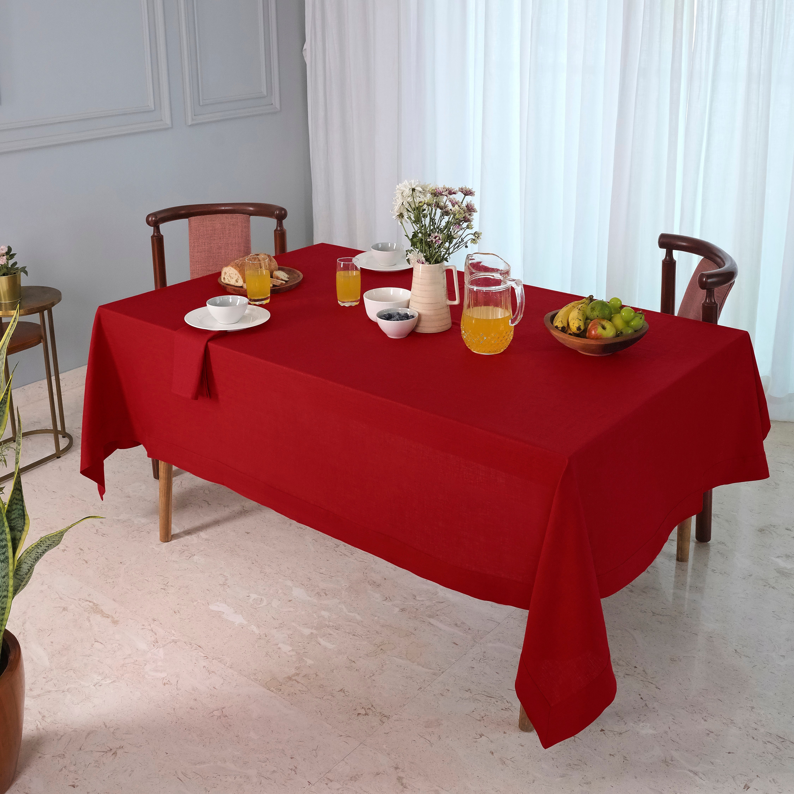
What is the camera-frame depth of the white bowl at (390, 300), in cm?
228.5
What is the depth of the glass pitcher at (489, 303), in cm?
200.0
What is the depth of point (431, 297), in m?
2.176
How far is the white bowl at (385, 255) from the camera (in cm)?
266.2
